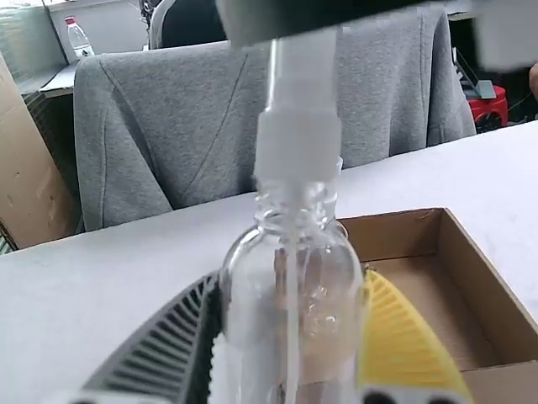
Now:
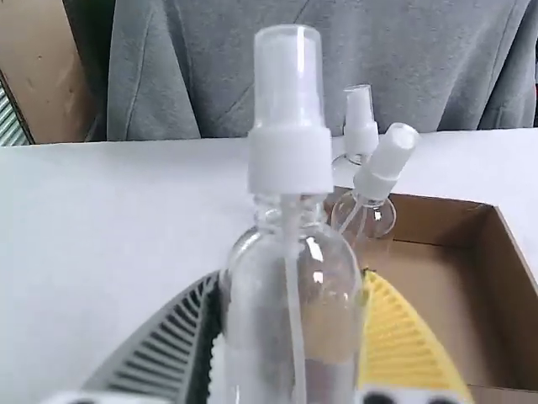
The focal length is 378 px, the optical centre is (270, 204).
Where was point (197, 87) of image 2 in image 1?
[160, 166]
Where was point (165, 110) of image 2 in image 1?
[134, 193]
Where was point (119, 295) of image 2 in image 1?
hidden
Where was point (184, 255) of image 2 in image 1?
hidden
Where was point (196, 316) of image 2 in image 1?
on the gripper
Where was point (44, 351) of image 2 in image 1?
out of view
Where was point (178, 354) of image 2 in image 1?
on the gripper
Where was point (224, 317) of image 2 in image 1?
on the gripper
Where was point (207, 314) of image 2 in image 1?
on the gripper
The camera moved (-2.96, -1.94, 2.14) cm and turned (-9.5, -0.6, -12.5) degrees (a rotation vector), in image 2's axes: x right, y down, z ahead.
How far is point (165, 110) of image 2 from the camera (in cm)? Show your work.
Match in image 1: (134, 193)
Lens distortion: small
Corrected for the turn = (134, 193) rotated by (9.5, 0.6, 12.5) degrees = (148, 100)
Parallax in x = 148 - 165 = -17 px
Pixels from centre = 148 - 270 = -122 px
Depth = (focal length × move right - pixels from centre × move ahead) / parallax = (378 × (-2.96) - (-122) × 2.14) / (-17) = (-1118.88 - (-261.08)) / (-17) = -857.8 / (-17) = 50.5 cm
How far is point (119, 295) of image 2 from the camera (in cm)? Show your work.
Match in image 1: hidden, so can't triangulate
Depth ≈ 30.7 cm
